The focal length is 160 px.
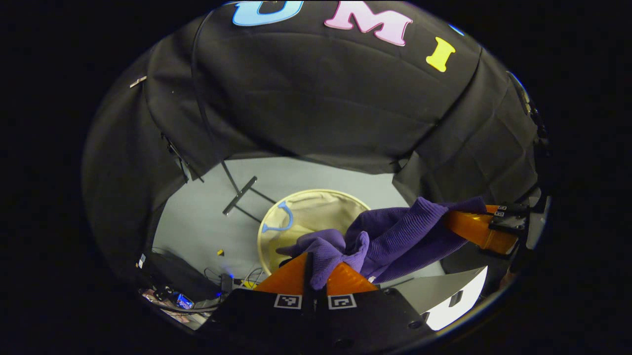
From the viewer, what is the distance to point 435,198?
2.748 ft

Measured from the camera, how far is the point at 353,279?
8.7 centimetres

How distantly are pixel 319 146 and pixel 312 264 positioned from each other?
2.529 feet

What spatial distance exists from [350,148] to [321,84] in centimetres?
44.2

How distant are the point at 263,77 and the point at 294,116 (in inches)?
9.88

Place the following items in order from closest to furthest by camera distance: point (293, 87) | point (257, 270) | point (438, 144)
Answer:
point (293, 87) < point (257, 270) < point (438, 144)

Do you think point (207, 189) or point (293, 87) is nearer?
point (293, 87)

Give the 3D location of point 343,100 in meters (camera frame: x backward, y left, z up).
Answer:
(-0.579, -0.119, 0.381)

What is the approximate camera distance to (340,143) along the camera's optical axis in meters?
0.81

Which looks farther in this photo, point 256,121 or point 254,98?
point 256,121

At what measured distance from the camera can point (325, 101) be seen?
584mm

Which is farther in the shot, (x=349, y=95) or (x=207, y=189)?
(x=207, y=189)

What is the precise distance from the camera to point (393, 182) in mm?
1127

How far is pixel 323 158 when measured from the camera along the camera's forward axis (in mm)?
917

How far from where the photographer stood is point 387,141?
792 mm

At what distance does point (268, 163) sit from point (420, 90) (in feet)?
3.34

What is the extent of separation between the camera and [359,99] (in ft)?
1.87

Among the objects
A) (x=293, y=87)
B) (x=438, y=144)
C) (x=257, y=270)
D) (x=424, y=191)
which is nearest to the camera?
(x=293, y=87)

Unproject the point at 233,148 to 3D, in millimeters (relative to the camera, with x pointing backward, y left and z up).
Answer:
(-812, 479, 214)

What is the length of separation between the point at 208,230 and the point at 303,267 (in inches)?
34.82

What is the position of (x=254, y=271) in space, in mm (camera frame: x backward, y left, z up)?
(-620, 307, -515)

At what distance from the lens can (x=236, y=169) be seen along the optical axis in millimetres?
967

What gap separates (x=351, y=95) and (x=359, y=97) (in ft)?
0.11
